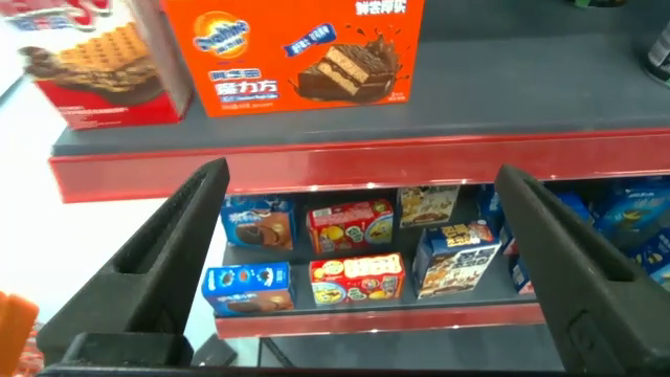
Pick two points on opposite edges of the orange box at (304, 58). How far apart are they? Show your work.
Physical size ≈ 16.5 cm
Edge pixels: (184, 58), (414, 58)
Apparent size = 414 − 184 = 230 px
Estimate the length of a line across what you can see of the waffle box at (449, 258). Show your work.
Physical size ≈ 12.5 cm
Edge pixels: (412, 265), (496, 251)
Apparent size = √((496 − 412)² + (265 − 251)²) = 85 px
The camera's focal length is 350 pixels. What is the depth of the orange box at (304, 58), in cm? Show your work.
Depth = focal length × physical size ÷ apparent size = 350 × 16.5 ÷ 230 = 25.1 cm
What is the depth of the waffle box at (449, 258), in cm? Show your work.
Depth = focal length × physical size ÷ apparent size = 350 × 12.5 ÷ 85 = 51.5 cm
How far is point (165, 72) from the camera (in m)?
0.26
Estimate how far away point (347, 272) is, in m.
0.54
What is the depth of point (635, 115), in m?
0.28
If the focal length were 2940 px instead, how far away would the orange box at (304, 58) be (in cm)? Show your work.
Depth = focal length × physical size ÷ apparent size = 2940 × 16.5 ÷ 230 = 210.9 cm
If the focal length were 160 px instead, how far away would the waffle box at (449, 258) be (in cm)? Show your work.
Depth = focal length × physical size ÷ apparent size = 160 × 12.5 ÷ 85 = 23.5 cm
